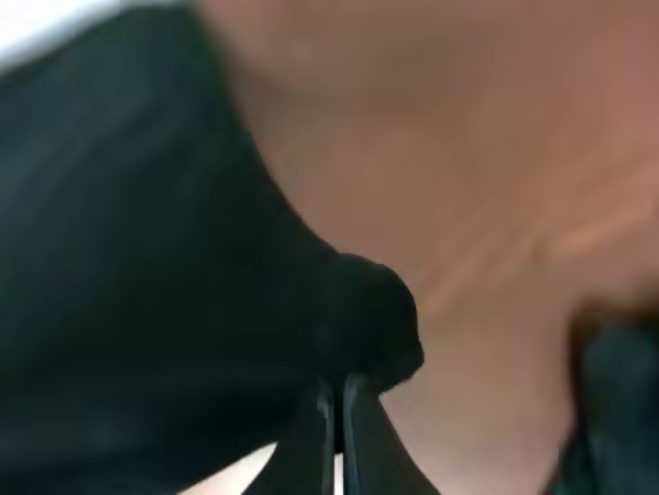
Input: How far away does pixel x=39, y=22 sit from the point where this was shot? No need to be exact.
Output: 37 cm.
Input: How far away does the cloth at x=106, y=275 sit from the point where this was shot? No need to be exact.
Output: 34 cm.
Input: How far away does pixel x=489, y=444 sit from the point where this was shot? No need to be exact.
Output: 34 cm.
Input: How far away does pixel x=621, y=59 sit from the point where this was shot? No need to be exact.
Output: 37 cm.
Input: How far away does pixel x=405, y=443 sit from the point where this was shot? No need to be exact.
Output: 35 cm.
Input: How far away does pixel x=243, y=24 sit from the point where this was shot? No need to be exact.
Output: 39 cm.
